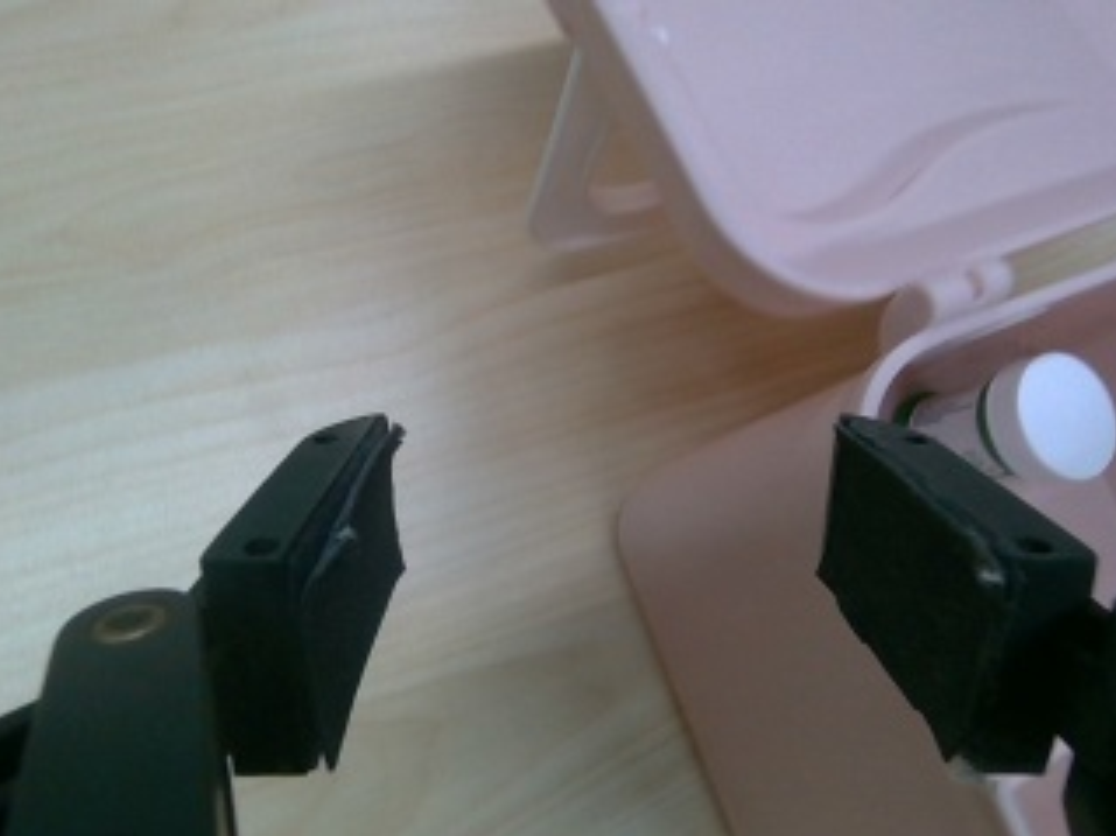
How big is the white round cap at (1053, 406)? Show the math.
Actual size ≈ 3.8 cm
Opposite edges: (1053, 355), (1053, 477)
Size in the image = 477 - 355 = 122 px
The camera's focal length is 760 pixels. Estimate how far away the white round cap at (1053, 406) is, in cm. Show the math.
Distance from the camera = focal length · actual size / size in the image = 760 · 3.8 / 122 = 23.7 cm
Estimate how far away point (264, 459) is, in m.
0.22
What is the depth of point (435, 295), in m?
0.24
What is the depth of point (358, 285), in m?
0.24
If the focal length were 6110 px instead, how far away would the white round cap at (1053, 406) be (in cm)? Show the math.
Distance from the camera = focal length · actual size / size in the image = 6110 · 3.8 / 122 = 190.3 cm
